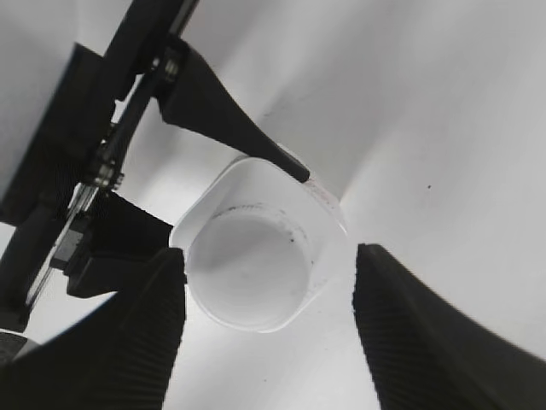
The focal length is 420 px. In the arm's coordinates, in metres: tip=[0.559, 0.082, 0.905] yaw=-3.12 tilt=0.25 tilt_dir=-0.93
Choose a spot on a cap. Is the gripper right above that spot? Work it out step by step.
Cap: pixel (246, 268)
Where the gripper would land: (274, 265)
Error right in the image ≈ -0.009 m
Error up in the image ≈ -0.001 m
Image right, in the arm's axes = (cos(yaw), sin(yaw)) = (cos(-3.12), sin(-3.12)) = (-1.000, -0.022)
Image up, in the arm's axes = (-sin(yaw), cos(yaw)) = (0.022, -1.000)
Move = error right × image right + error up × image up = -0.009 × (-1.000, -0.022) + (-0.001) × (0.022, -1.000) = (0.009, 0.001) m
New position = tip + move = (0.559, 0.082) + (0.009, 0.001) = (0.568, 0.083) m
Length of the move = √(0.009² + 0.001²) = 0.009 m
Lined up (within 0.02 m)? 0.009 < 0.02, so yes
